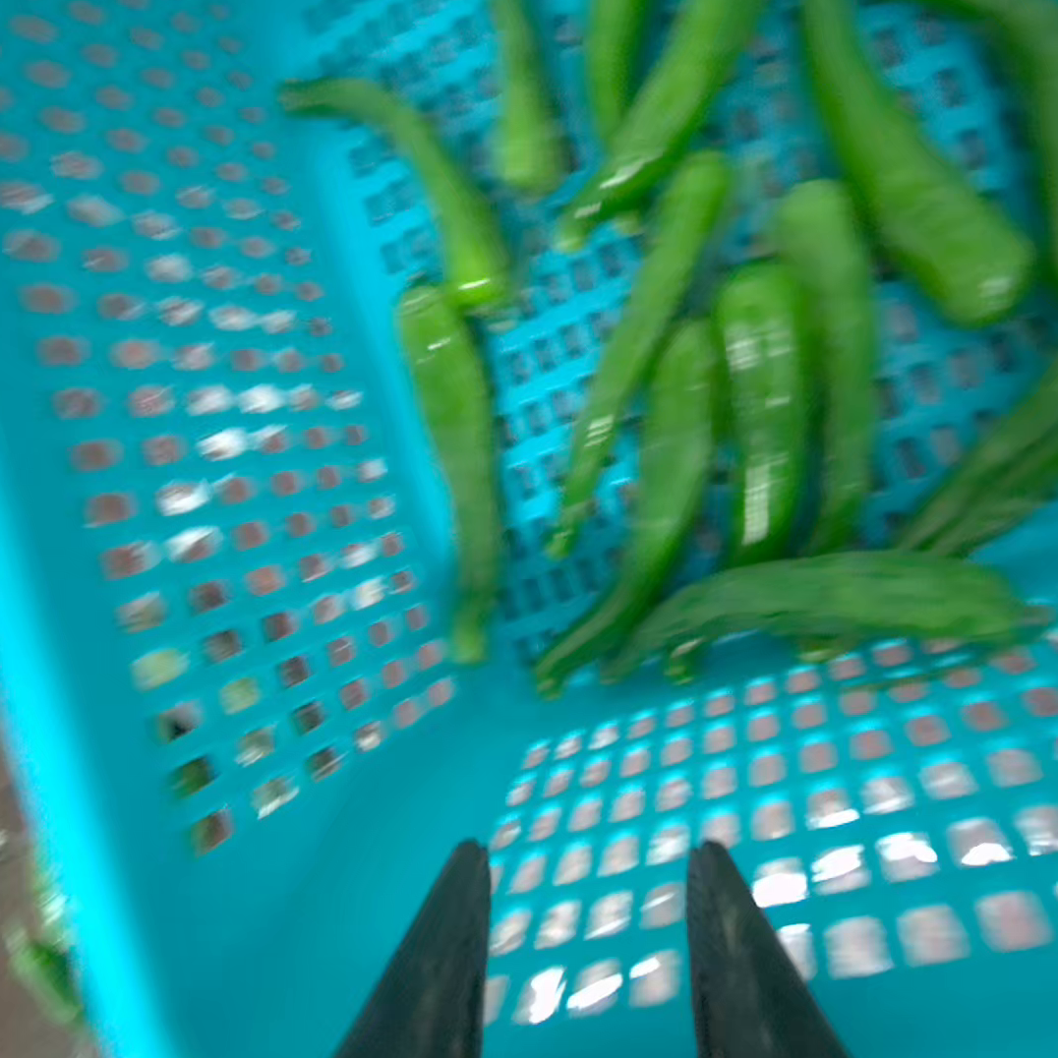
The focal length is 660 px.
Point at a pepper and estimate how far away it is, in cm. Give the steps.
Position in the image: (681, 399)
Opposite edges: (587, 663), (714, 348)
Size in the image = sqrt((714 - 587)^2 + (663 - 348)^2) = 340 px
Actual size ≈ 8.4 cm
Depth = focal length * actual size / size in the image = 660 * 8.4 / 340 = 16.3 cm
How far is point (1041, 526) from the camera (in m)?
0.161
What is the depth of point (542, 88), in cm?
17.9
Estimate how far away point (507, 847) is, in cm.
14.7
